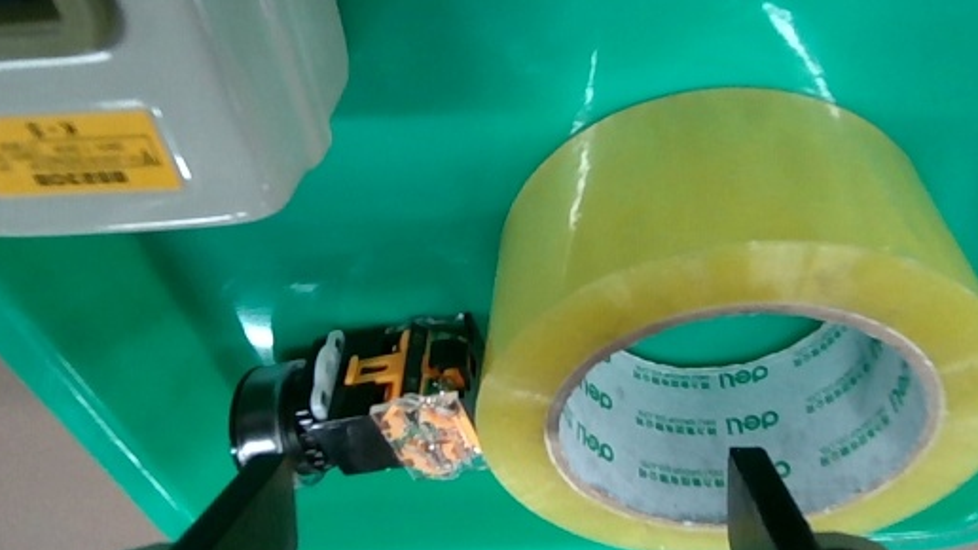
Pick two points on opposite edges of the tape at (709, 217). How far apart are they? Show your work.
Actual size ≈ 9.1 cm
Edge pixels: (486, 361), (976, 279)
Apparent size = √((976 − 486)² + (361 − 279)²) = 497 px
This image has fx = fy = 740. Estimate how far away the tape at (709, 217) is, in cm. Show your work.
Distance = focal length × actual size ÷ apparent size = 740 × 9.1 ÷ 497 = 13.5 cm
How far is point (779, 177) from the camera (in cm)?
13.6
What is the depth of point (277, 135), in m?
0.11
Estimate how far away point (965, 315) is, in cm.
13.0
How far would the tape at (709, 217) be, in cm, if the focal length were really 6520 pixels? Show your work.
Distance = focal length × actual size ÷ apparent size = 6520 × 9.1 ÷ 497 = 119.4 cm
